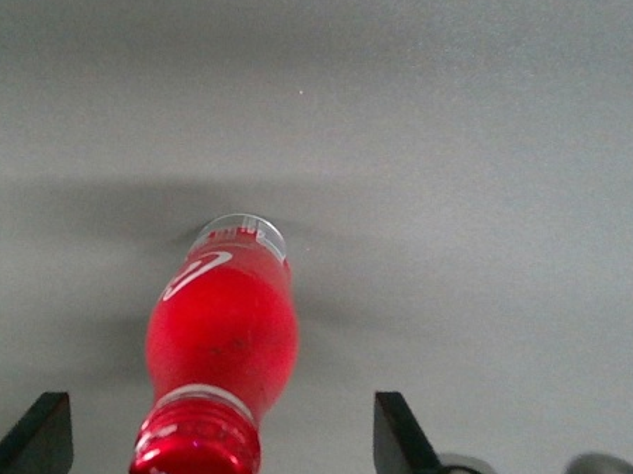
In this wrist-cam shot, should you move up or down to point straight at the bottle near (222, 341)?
Up.
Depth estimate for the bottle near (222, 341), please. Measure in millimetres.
148 mm.
